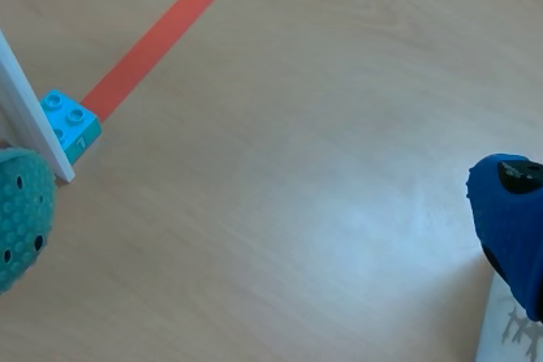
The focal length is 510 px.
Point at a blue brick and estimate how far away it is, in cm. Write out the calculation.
Location: (74, 124)
Edges: (59, 91), (87, 147)
Size in pixels = √((87 − 59)² + (147 − 91)²) = 63 px
Physical size ≈ 3.7 cm
Distance = focal length × physical size / size in pixels = 510 × 3.7 / 63 = 30.0 cm
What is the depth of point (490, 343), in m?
0.299
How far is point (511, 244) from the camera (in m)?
0.096
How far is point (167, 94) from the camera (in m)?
0.338
